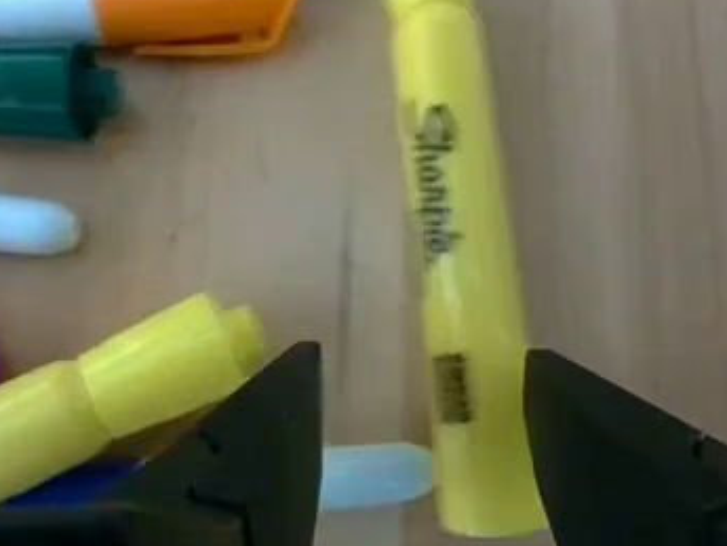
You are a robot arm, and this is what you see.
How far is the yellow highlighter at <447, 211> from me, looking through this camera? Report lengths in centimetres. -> ~11.6 cm.
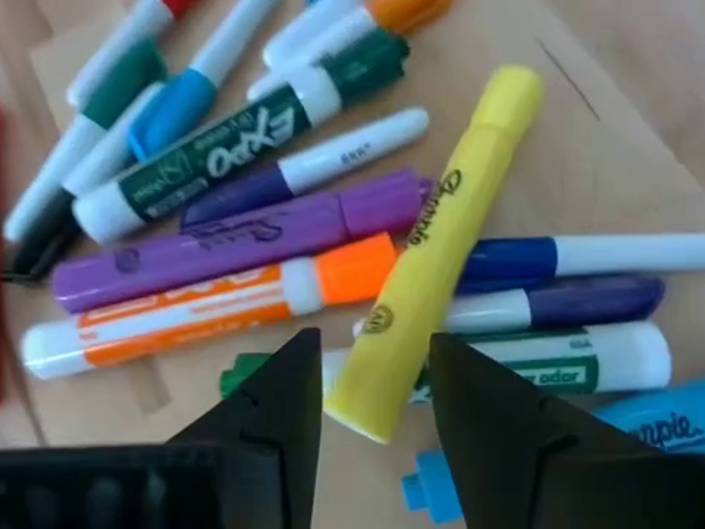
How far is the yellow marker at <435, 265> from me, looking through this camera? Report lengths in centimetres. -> ~12.2 cm.
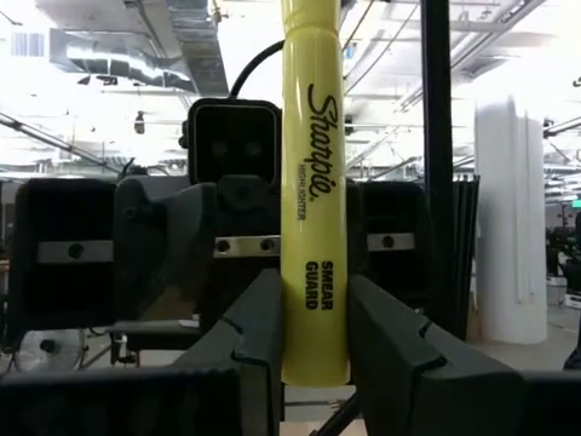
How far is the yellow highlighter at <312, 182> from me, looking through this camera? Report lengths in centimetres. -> ~10.0 cm.
